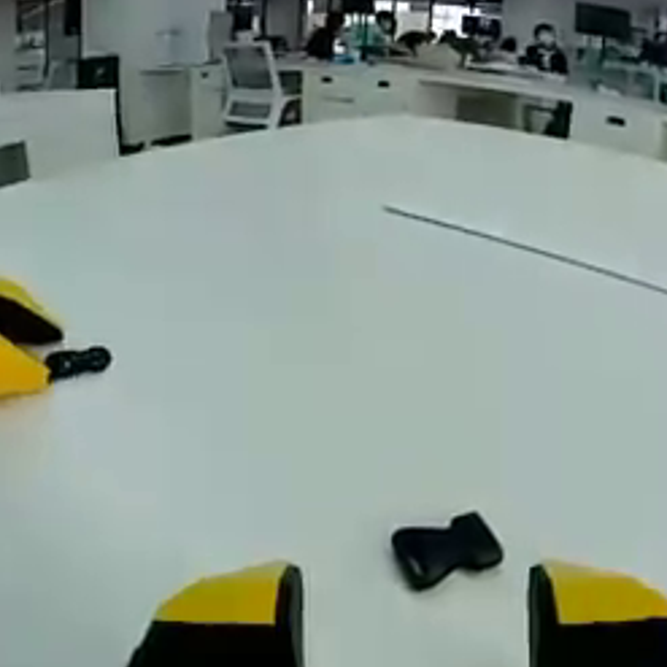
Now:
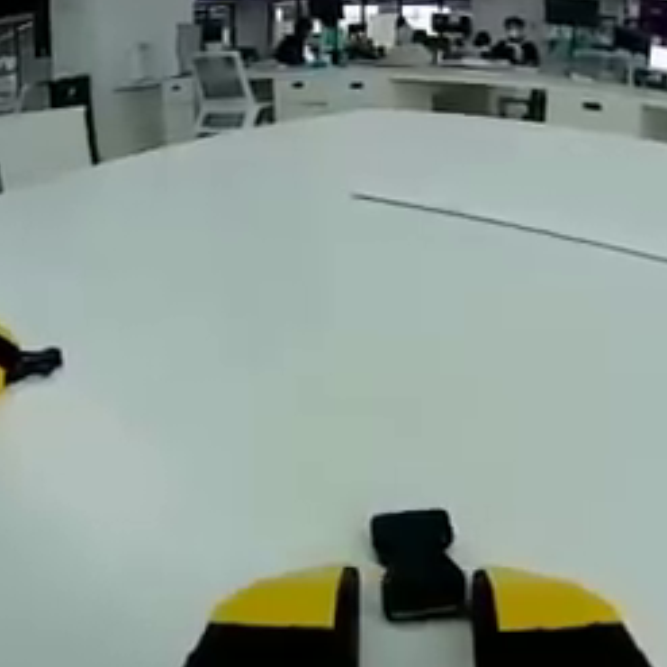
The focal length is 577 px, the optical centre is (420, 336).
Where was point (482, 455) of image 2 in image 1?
[496, 468]
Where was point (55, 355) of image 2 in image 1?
[103, 354]
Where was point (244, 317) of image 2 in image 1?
[284, 326]
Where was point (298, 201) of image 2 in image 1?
[330, 210]
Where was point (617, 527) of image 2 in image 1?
[607, 538]
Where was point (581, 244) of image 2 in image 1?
[597, 272]
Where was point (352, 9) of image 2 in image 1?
[383, 5]
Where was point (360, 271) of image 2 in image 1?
[391, 287]
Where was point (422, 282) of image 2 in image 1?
[448, 302]
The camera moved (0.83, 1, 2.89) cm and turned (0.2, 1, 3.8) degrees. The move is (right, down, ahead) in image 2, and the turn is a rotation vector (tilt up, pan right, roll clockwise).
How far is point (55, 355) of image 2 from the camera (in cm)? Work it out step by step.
In image 1: (103, 354)
Lens distortion: too large to triangulate
Estimated depth ≈ 22.3 cm
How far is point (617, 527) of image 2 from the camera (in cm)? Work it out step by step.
In image 1: (607, 538)
Lens distortion: too large to triangulate
Estimated depth ≈ 15.8 cm
